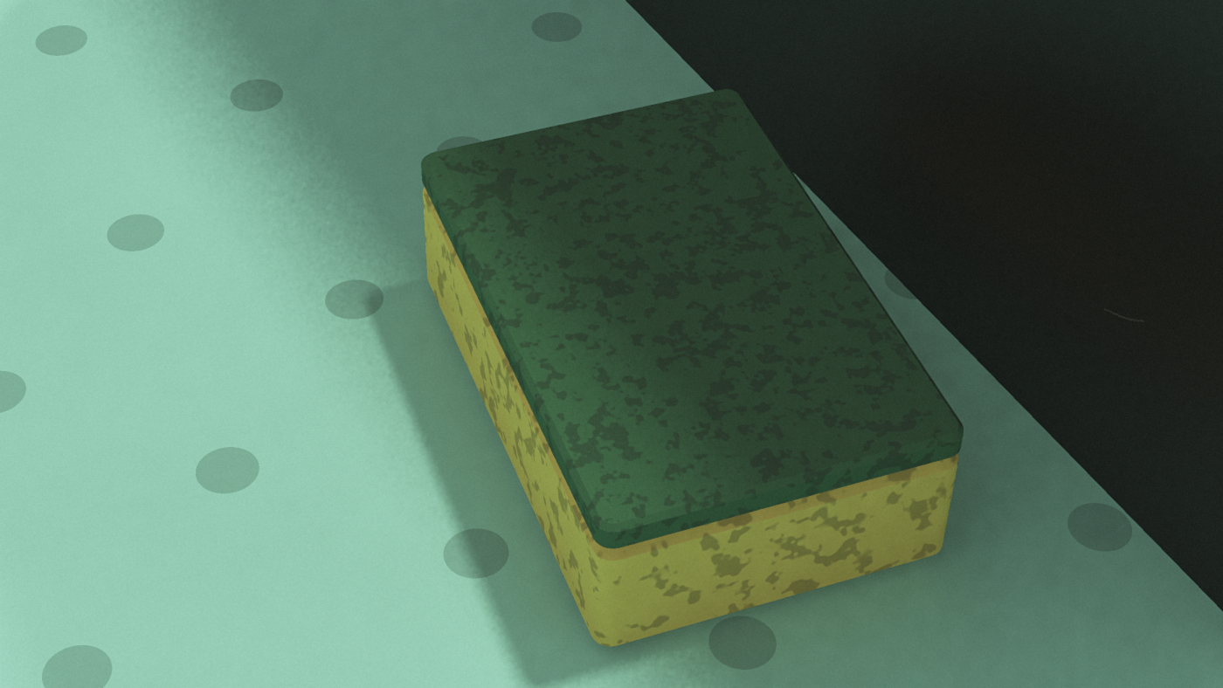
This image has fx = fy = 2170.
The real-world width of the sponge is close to 0.071 meters.
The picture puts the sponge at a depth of 0.373 meters.
